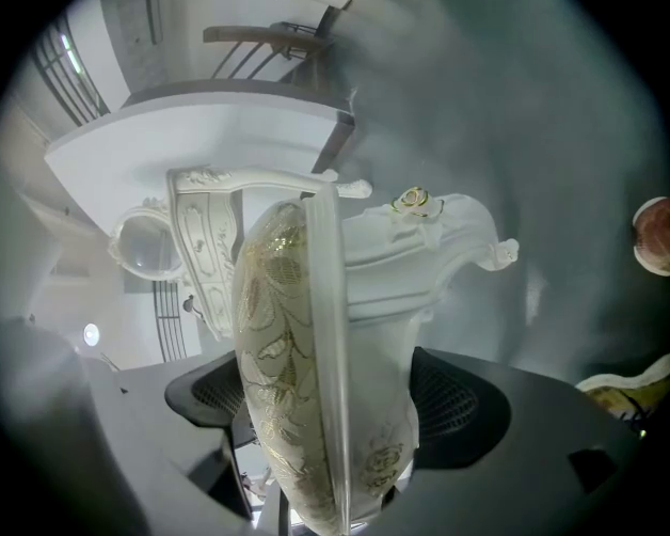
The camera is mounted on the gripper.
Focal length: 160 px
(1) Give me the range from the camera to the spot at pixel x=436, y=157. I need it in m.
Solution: I'd say 0.380 meters.
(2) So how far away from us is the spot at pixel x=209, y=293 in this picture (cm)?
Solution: About 69.2 centimeters.
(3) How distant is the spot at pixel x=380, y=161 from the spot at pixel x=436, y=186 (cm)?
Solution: Roughly 30.5 centimeters in a straight line.
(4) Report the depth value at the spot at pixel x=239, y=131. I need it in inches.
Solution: 25.6 inches or so.
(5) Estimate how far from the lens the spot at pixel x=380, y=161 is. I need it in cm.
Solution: 59.7 centimeters from the camera.
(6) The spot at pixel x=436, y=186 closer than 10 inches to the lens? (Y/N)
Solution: N
